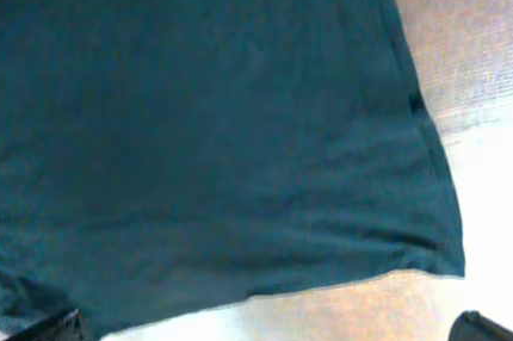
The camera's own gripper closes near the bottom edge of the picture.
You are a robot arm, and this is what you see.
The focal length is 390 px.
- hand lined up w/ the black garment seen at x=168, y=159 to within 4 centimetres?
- no
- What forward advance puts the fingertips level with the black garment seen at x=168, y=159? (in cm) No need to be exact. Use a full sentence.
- In the pointing direction, the distance still to close between the jaws and the black garment seen at x=168, y=159 is 22 centimetres.
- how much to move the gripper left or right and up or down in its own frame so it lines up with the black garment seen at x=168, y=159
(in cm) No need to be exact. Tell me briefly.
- It's 8 centimetres to the left and 4 centimetres down.
